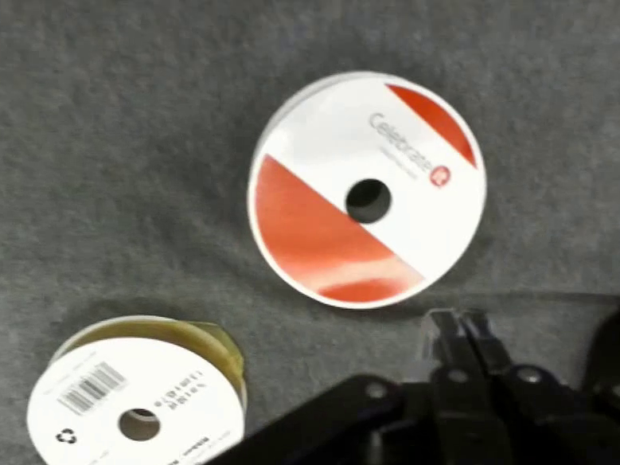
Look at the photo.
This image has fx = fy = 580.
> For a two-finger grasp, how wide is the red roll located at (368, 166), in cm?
10.0 cm.
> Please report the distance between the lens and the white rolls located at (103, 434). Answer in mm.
283 mm.
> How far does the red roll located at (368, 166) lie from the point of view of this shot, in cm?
23.7 cm.
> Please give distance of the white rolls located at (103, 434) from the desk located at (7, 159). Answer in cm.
13.2 cm.
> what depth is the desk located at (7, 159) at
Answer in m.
0.244 m.
